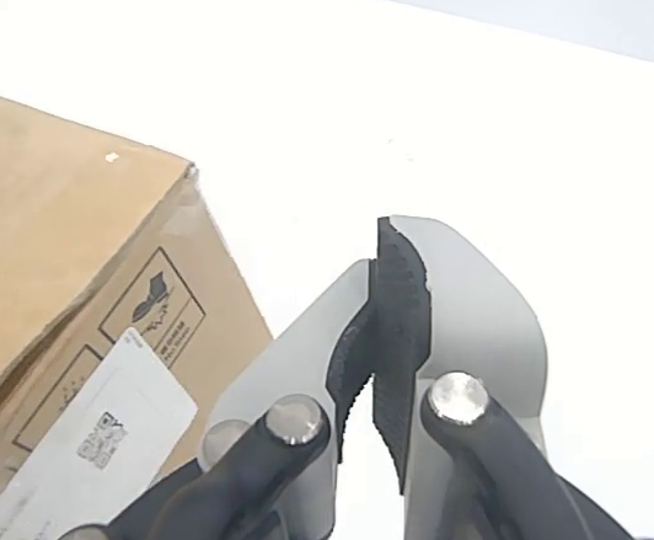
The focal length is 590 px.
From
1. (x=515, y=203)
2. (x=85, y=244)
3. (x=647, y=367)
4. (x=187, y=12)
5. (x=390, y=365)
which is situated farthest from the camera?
(x=187, y=12)

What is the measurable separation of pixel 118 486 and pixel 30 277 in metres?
0.091

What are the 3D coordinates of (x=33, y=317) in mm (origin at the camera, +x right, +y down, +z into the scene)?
(-85, 14, 176)

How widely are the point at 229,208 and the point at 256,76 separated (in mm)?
129

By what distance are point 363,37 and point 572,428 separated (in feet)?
1.115

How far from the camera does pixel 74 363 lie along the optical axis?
185 millimetres

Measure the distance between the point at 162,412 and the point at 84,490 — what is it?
1.56 inches

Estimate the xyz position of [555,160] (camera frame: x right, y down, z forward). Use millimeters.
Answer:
(149, -73, 383)

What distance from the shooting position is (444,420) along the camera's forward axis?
8.3 centimetres

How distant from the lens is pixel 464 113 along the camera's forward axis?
41.6 centimetres

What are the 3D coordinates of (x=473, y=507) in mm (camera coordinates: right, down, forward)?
(20, 33, 80)

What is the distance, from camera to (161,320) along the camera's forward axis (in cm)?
21.8

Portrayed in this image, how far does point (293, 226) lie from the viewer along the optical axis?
1.261 ft

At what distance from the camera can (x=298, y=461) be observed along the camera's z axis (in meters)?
0.082

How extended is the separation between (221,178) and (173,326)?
208 millimetres

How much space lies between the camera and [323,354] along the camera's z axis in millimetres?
103

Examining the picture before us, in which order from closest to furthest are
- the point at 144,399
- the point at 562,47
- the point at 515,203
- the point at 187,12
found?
the point at 144,399
the point at 515,203
the point at 562,47
the point at 187,12

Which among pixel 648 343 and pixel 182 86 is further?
pixel 182 86

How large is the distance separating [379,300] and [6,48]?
0.544 metres

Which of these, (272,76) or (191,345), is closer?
(191,345)

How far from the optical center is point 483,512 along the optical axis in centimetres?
7.8

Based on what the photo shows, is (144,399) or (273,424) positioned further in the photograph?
(144,399)

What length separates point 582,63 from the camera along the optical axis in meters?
0.427
